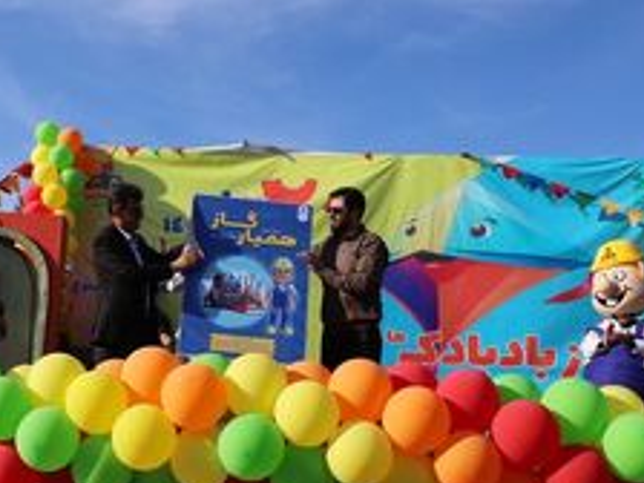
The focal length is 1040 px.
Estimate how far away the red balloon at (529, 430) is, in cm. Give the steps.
Opposite edges: (525, 399), (525, 471)
Actual size ≈ 18.6 cm
Size in pixels = 471 − 399 = 72 px
Depth = focal length × actual size / size in pixels = 1040 × 18.6 / 72 = 268.7 cm
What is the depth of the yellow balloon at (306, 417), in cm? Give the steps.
Opposite edges: (305, 379), (305, 447)
Actual size ≈ 18.2 cm
Size in pixels = 447 − 379 = 68 px
Depth = focal length × actual size / size in pixels = 1040 × 18.2 / 68 = 278.4 cm
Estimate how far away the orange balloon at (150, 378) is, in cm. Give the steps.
Opposite edges: (165, 348), (136, 398)
Actual size ≈ 16.5 cm
Size in pixels = √((165 − 136)² + (398 − 348)²) = 58 px
Depth = focal length × actual size / size in pixels = 1040 × 16.5 / 58 = 295.9 cm
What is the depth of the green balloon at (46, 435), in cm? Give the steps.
Opposite edges: (46, 405), (46, 473)
Actual size ≈ 18.5 cm
Size in pixels = 473 − 405 = 68 px
Depth = focal length × actual size / size in pixels = 1040 × 18.5 / 68 = 282.9 cm
